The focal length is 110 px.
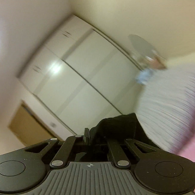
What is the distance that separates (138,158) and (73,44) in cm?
216.1

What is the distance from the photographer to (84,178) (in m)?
0.045

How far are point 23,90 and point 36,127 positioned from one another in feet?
2.748

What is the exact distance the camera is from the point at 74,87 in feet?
6.430

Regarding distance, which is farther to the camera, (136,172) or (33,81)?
(33,81)

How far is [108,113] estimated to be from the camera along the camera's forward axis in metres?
1.941

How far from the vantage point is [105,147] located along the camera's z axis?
3.33 inches

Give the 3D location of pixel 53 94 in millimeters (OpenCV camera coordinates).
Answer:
(-813, -55, 1970)

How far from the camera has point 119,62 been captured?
1.902 m

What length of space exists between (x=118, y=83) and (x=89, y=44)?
883mm

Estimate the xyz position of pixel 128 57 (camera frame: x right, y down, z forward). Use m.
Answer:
(0.573, -0.722, 1.893)

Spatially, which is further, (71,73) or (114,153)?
(71,73)

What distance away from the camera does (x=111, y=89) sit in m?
1.921

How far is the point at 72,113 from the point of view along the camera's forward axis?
1.968m

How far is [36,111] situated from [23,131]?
0.569 m

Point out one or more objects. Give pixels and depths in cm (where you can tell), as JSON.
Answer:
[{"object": "white striped pillow", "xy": [173, 105], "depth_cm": 62.8}, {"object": "round mirror", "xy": [141, 45]}]

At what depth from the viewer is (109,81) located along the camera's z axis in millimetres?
1921
